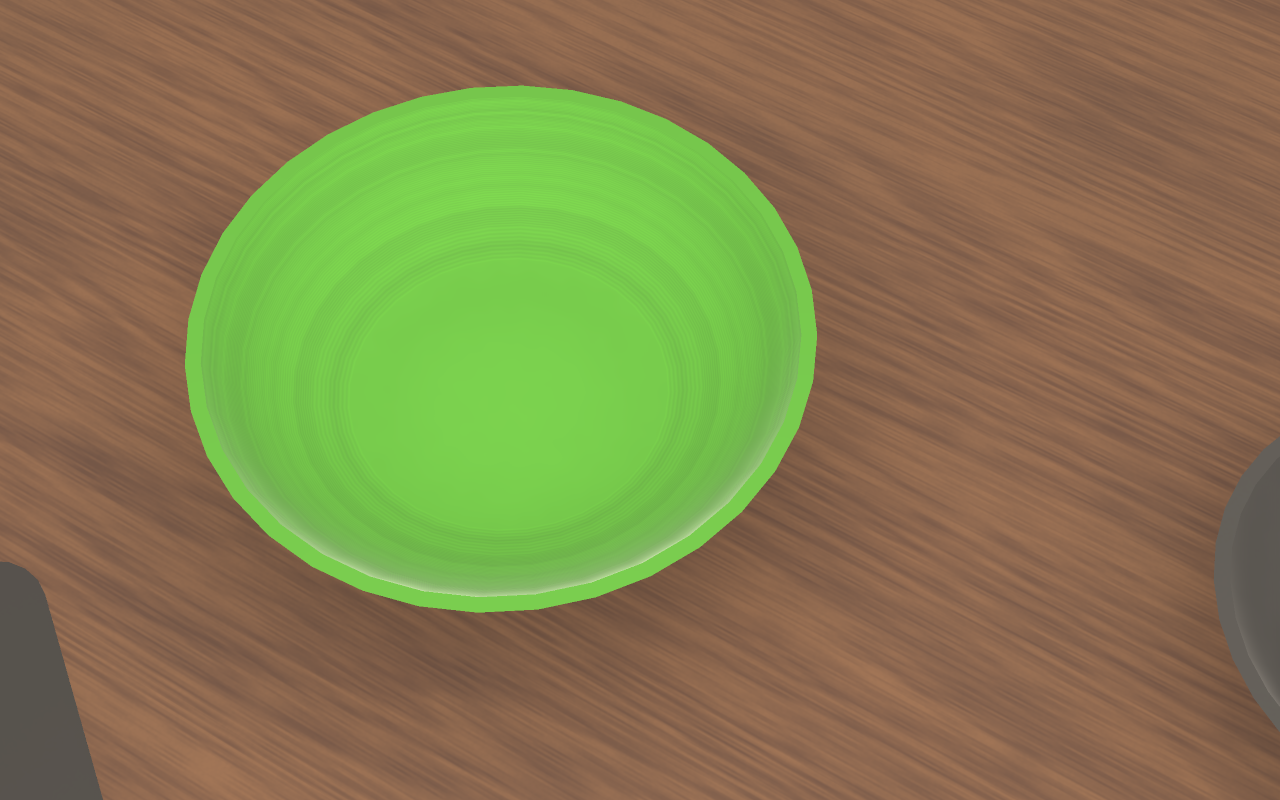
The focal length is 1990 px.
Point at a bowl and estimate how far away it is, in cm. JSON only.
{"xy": [500, 349], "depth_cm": 40.4}
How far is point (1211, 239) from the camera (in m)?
0.423
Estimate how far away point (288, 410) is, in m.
0.390
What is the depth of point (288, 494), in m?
0.374
